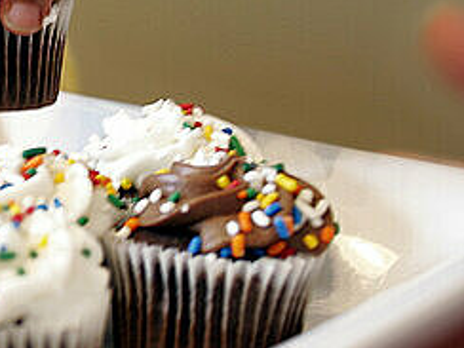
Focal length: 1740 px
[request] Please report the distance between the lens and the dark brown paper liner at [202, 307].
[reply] 16.0 inches or so.
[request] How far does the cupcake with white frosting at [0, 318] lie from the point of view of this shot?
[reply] Around 14.5 inches.
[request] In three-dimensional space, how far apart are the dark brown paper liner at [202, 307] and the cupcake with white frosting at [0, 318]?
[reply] Straight line: 2.4 inches.
